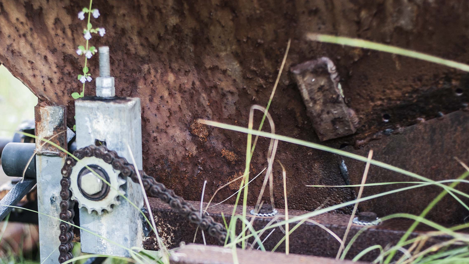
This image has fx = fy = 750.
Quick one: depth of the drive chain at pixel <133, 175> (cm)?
~99.9 centimetres.
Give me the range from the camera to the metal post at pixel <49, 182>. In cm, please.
~108.8 centimetres.
